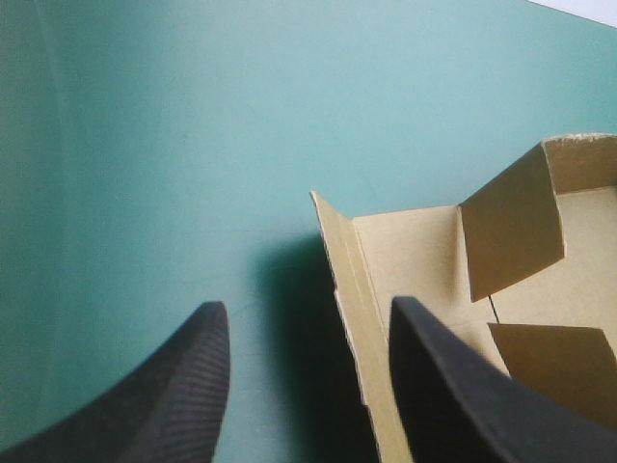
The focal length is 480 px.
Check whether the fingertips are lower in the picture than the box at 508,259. Yes.
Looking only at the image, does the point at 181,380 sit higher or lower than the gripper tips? In the image, the point at 181,380 appears lower than the gripper tips.
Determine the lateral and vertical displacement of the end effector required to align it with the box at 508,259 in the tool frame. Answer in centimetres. The sideways and vertical offset from the gripper's axis to the box at 508,259 is 12.8 cm to the right and 6.6 cm down.
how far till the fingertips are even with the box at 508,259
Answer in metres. For the fingertips to be even with the box at 508,259, the arm must advance 0.169 m.
